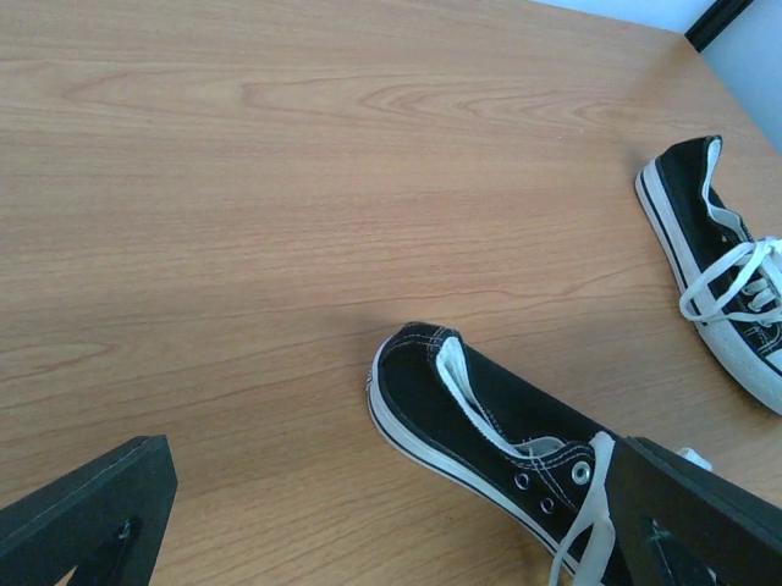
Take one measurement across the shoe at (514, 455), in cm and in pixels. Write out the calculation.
True span: about 6.7 cm
Edges: (480, 495), (561, 403)
Apparent span = sqrt((561 - 480)^2 + (495 - 403)^2) = 123 px
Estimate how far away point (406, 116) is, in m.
0.384
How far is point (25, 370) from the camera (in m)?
0.206
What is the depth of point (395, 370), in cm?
22.7
